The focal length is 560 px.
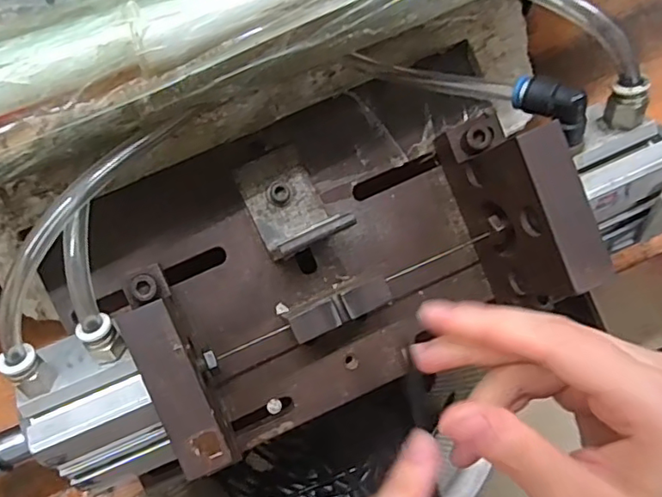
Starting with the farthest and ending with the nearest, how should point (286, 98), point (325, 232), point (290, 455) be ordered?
point (290, 455) → point (286, 98) → point (325, 232)

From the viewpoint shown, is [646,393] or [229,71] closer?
[646,393]

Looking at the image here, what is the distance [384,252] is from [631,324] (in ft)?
2.475

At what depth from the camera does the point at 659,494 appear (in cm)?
18.5

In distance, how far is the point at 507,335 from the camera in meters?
0.199

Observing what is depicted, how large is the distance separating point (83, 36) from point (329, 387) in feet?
0.632

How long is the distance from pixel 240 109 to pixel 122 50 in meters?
0.113

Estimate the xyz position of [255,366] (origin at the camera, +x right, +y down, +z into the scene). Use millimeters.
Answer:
(-40, 61, 280)

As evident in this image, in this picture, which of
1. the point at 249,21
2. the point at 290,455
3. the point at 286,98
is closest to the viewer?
the point at 249,21

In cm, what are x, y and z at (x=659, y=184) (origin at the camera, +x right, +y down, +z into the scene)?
(14.3, -2.6, 26.9)

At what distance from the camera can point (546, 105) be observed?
0.251 m

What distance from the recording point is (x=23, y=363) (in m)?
0.199

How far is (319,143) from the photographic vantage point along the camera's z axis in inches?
11.64

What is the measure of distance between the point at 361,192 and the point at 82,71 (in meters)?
0.149

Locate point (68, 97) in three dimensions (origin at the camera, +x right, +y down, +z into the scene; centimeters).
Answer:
(-9.1, -5.1, 19.2)

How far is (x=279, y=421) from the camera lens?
0.283m

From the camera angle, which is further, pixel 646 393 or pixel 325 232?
pixel 325 232

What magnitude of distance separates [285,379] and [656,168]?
0.191m

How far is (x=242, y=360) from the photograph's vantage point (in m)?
0.279

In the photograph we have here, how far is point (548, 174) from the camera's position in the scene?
9.55 inches

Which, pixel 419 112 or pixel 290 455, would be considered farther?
pixel 290 455

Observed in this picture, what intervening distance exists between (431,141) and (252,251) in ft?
0.358

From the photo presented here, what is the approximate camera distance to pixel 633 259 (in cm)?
35.3
